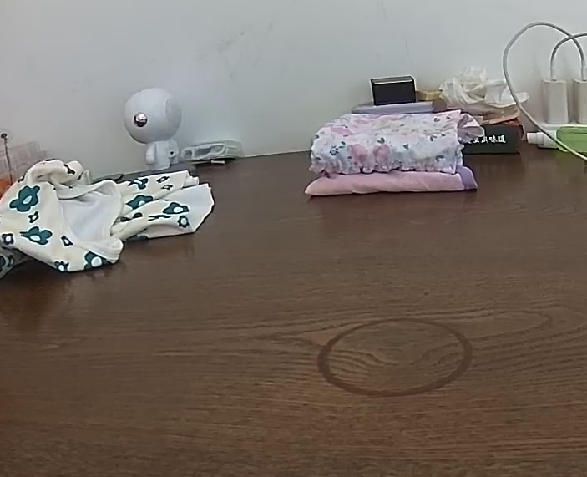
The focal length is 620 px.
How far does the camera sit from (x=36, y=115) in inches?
40.11

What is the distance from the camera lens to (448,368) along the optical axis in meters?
0.288

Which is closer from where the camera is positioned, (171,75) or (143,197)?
(143,197)

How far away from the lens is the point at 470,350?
30.1 centimetres

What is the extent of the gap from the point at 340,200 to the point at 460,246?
182 millimetres

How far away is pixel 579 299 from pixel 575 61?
1.787 ft

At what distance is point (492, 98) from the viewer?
0.730 meters

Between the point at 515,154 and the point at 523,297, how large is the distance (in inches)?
15.90

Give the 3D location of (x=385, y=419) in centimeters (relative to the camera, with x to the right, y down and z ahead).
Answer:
(3.9, 7.6, 25.5)

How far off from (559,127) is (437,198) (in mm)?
262

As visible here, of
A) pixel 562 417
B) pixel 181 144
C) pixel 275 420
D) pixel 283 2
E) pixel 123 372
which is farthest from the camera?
pixel 181 144

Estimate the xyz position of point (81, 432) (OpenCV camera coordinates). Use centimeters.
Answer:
(-10.6, 9.2, 28.4)

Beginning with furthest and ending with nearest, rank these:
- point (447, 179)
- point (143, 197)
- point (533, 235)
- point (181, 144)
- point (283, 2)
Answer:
point (181, 144), point (283, 2), point (143, 197), point (447, 179), point (533, 235)

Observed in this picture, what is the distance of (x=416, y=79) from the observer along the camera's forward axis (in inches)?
32.80

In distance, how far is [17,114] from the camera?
1025 millimetres

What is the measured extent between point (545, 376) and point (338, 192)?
375 millimetres

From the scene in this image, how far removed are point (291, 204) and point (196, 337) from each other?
27.3cm

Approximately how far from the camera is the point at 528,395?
0.255m

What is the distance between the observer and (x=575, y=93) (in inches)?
28.65

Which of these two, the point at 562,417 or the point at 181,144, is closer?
the point at 562,417

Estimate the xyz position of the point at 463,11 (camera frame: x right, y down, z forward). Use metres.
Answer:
(0.221, -0.315, 0.783)

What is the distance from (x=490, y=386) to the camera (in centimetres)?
26.8

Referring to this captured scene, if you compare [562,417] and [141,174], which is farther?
[141,174]
